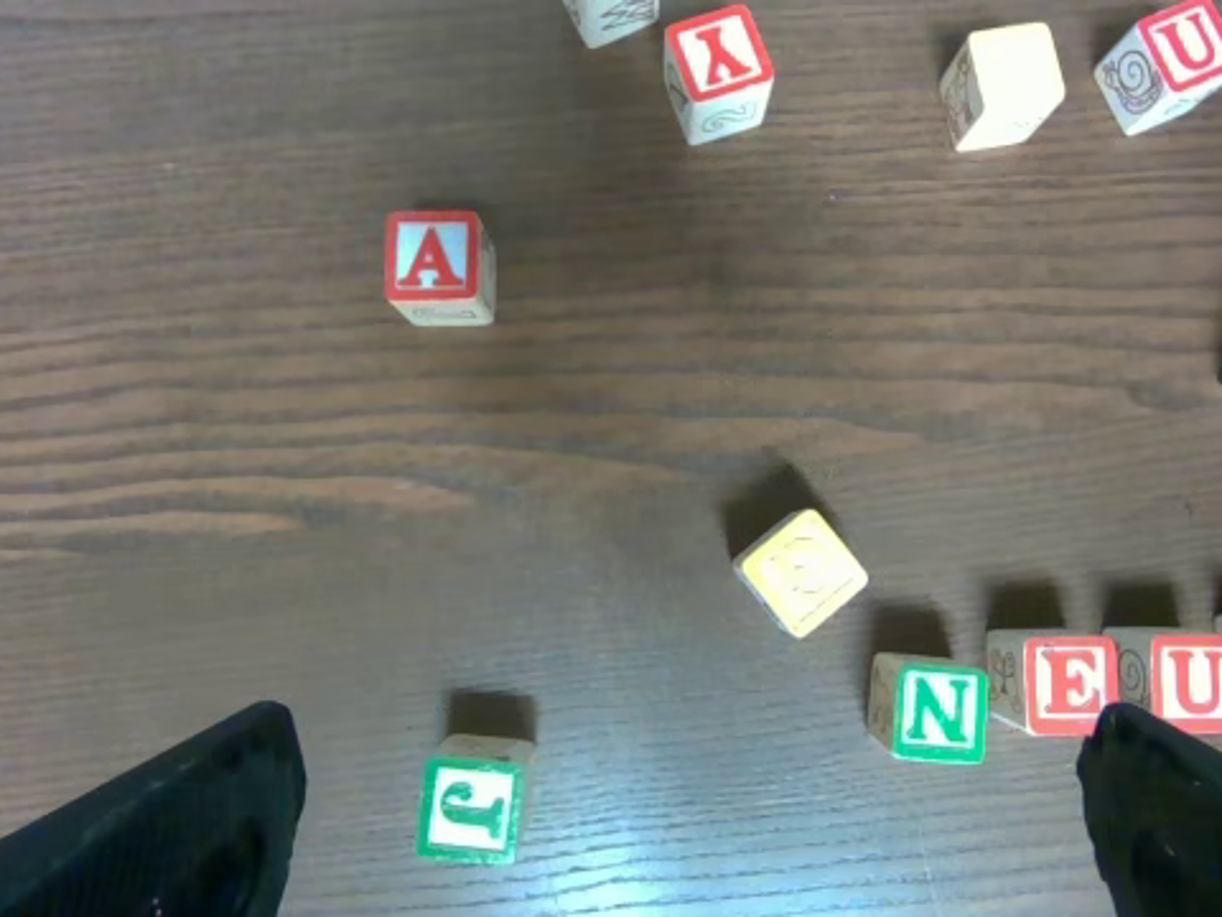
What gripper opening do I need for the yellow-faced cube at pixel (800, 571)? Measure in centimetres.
around 3.1 cm
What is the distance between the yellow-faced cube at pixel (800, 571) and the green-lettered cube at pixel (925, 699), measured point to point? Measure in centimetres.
around 5.5 cm
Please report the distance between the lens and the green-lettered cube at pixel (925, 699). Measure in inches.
around 10.1 in
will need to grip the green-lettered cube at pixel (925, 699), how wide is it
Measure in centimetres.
around 3.7 cm
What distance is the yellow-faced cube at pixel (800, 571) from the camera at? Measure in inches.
around 10.3 in
